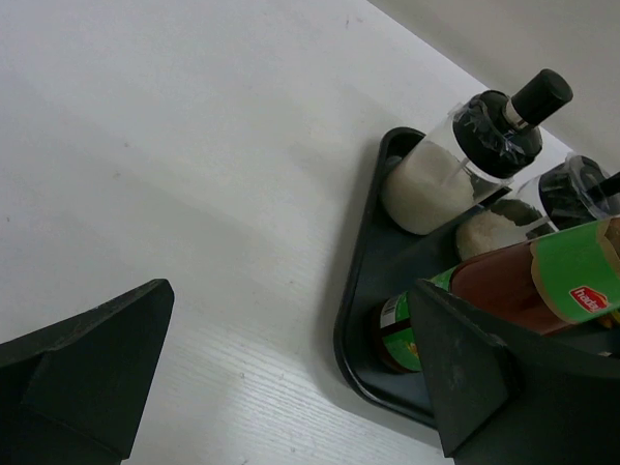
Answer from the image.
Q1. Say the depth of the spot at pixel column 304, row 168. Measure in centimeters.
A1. approx. 31.9 centimeters

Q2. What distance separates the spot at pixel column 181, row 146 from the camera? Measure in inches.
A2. approx. 11.0 inches

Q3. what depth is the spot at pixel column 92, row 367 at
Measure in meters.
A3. approx. 0.094 meters

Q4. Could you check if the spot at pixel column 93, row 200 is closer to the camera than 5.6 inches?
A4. no

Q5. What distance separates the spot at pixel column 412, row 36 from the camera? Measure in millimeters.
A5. approx. 483 millimeters

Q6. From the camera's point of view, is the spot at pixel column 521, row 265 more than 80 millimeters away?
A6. yes

